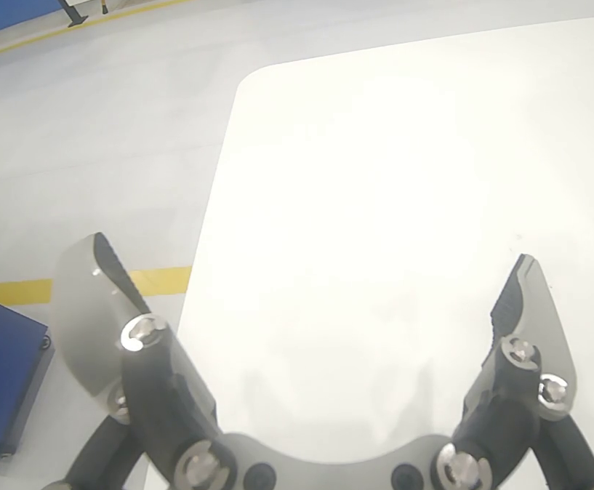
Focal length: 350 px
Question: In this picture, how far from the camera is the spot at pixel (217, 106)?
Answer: 178.7 centimeters

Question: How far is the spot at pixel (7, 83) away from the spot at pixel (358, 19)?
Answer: 257.7 centimeters

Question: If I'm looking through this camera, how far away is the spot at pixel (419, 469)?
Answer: 6.2 centimeters

